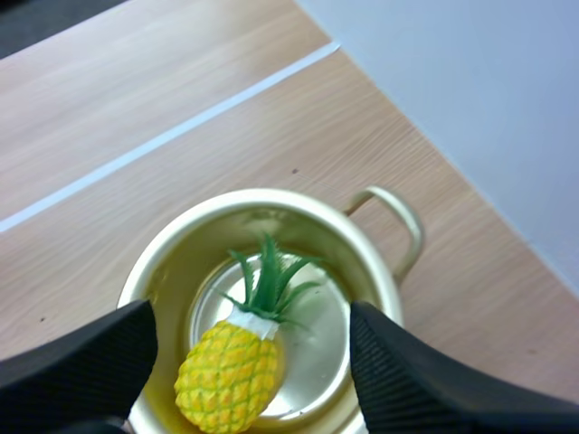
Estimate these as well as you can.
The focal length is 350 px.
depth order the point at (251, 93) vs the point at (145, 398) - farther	the point at (251, 93)
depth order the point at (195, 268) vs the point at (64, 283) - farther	the point at (64, 283)
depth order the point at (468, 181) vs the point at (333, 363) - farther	the point at (468, 181)
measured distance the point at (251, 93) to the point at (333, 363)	26.9cm
